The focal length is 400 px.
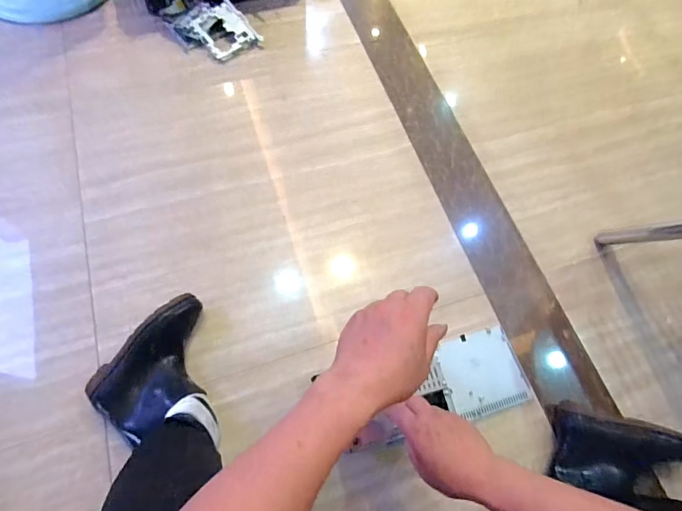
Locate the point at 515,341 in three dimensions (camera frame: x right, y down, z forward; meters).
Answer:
(0.373, 0.185, 0.857)

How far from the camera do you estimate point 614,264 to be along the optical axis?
0.941 metres

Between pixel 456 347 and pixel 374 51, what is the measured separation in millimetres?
889

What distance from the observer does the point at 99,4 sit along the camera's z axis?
4.032 ft

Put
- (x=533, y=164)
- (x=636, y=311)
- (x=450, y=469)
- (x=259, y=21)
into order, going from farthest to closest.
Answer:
(x=259, y=21) > (x=533, y=164) > (x=636, y=311) > (x=450, y=469)

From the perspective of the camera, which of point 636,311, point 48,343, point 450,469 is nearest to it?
point 450,469

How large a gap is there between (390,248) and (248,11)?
92.4cm

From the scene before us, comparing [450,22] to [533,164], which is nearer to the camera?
[533,164]

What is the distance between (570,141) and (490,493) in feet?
3.192

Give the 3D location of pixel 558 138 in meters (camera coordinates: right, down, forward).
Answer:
(0.579, -0.312, 1.064)

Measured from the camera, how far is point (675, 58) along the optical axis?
3.857 ft

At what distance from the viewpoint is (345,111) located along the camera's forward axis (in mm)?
1086

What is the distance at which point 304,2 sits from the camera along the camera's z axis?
4.268ft

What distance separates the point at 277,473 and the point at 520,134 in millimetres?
1049

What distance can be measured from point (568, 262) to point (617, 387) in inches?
11.17

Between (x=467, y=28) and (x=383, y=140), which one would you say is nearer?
(x=383, y=140)

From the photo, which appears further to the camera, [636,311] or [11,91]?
[11,91]

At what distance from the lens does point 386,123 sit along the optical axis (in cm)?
107.0

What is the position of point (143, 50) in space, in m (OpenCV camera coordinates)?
(-0.568, -0.589, 1.146)

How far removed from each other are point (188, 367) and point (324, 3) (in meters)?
1.186

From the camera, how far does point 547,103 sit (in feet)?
3.710

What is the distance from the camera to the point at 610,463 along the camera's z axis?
2.476ft

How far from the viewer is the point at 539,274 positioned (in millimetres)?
933
